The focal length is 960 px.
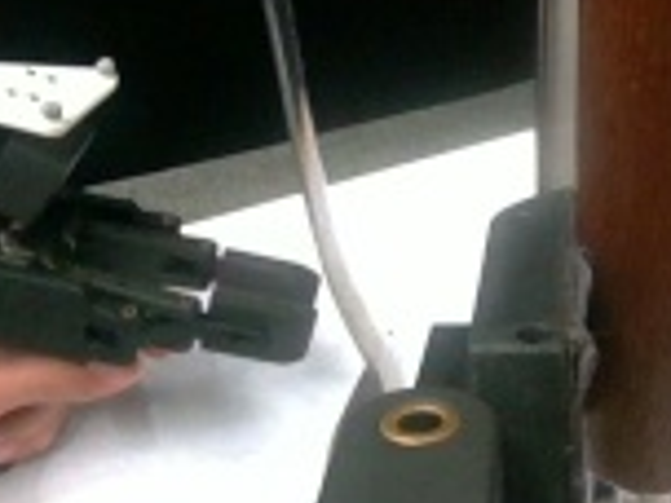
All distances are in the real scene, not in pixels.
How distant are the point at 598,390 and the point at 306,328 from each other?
0.931 feet

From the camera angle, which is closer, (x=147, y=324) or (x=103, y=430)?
(x=147, y=324)

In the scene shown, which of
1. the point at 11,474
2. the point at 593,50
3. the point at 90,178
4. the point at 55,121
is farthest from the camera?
the point at 90,178

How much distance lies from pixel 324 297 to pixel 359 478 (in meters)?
0.417

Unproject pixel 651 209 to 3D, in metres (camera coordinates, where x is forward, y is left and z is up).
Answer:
(0.082, -0.028, 0.004)

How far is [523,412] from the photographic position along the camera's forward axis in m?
0.075

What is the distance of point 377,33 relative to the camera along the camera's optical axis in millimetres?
1394

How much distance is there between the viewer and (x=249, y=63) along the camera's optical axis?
1359 mm

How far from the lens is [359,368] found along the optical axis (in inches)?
17.48

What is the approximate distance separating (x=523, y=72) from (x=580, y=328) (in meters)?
1.494

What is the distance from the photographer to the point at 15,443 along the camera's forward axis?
1.334 ft

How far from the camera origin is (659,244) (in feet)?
0.273

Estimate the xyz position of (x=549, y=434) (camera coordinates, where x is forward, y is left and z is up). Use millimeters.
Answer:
(75, -17, -15)

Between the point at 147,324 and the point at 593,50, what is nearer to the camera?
the point at 593,50

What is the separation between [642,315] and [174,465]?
35.2 cm

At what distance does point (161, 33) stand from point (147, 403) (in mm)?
929

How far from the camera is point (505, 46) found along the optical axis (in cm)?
147.7

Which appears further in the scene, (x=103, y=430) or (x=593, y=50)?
(x=103, y=430)

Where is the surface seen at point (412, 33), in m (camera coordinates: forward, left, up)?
(1.410, -0.116, 0.320)

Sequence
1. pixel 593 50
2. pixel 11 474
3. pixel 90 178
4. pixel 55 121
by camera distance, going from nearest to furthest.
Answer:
pixel 593 50 < pixel 55 121 < pixel 11 474 < pixel 90 178

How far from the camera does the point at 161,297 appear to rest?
0.363 m

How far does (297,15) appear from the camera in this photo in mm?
1341

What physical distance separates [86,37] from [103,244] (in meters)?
0.937
